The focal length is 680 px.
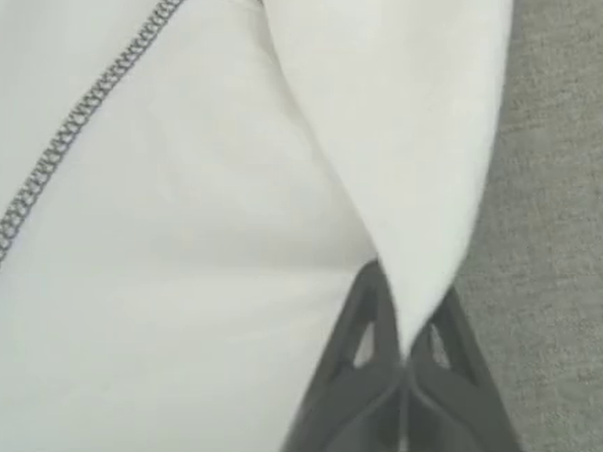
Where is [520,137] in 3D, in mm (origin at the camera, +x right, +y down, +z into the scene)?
(59, -24, 177)

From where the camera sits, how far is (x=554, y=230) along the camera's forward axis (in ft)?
0.541

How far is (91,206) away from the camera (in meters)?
0.210

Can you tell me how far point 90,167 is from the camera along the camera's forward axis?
0.212 meters

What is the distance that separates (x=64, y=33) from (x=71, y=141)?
38mm

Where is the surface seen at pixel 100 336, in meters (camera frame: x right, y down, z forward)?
(-0.056, 0.031, 0.199)

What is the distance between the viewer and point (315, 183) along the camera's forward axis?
179mm

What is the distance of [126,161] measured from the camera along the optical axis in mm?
209

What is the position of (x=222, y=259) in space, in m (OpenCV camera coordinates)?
(-0.021, 0.009, 0.188)

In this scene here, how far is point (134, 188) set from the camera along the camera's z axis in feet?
0.676

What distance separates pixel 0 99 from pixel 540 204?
0.172 m

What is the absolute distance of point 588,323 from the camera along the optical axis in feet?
0.503

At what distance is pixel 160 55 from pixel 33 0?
5.5cm

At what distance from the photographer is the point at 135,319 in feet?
0.644

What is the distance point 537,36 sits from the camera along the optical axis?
0.185 metres
